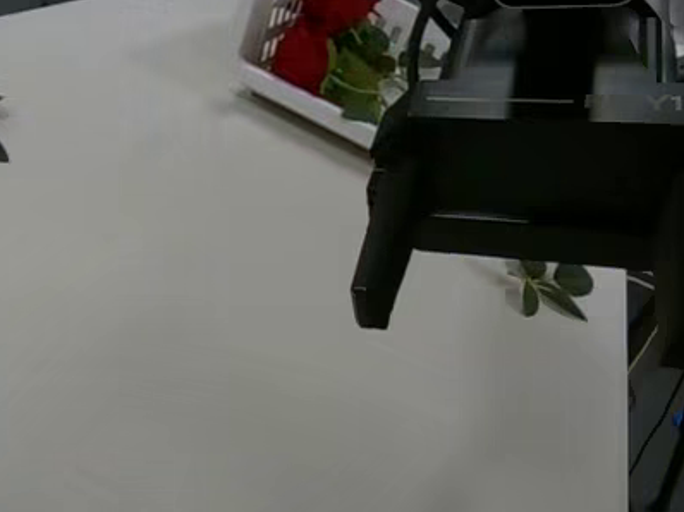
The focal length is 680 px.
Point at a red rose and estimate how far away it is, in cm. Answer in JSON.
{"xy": [303, 57], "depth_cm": 74.4}
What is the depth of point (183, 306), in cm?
47.3
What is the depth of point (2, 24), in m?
0.685
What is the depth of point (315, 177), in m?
0.680
